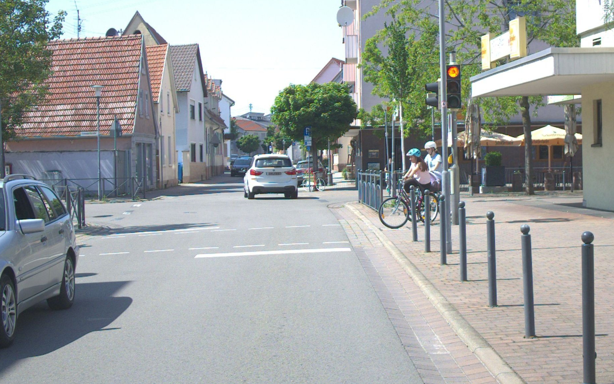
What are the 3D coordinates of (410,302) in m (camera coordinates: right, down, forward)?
(1.10, 1.16, 12.05)

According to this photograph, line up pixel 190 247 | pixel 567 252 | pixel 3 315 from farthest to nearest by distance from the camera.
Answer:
pixel 190 247 → pixel 567 252 → pixel 3 315

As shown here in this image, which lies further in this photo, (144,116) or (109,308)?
(144,116)

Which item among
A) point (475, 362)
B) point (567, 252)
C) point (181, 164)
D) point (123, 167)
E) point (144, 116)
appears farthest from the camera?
point (181, 164)

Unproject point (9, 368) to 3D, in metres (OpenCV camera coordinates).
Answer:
(-2.23, 1.32, 8.56)

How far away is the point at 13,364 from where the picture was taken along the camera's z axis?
869 cm

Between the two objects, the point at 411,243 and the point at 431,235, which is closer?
the point at 411,243

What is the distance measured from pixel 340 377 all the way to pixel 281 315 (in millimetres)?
3047

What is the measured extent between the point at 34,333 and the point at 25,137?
149 feet

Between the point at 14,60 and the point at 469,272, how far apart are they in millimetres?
15806

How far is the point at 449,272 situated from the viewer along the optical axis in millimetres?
14003

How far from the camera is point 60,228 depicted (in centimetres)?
1155

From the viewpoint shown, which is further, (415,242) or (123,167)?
(123,167)

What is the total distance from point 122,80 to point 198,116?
59.4 ft

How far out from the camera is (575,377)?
7.68 metres

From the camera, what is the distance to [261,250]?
59.8ft

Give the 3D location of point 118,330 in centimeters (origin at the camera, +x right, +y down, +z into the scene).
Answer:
(-171, 125, 1032)

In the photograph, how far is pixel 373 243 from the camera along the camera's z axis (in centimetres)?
1896

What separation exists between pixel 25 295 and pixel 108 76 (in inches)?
1816

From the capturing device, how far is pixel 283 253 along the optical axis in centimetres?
1754

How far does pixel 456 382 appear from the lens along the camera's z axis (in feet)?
26.0

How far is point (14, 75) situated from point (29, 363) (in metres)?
18.0

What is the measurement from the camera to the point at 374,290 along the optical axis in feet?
42.0
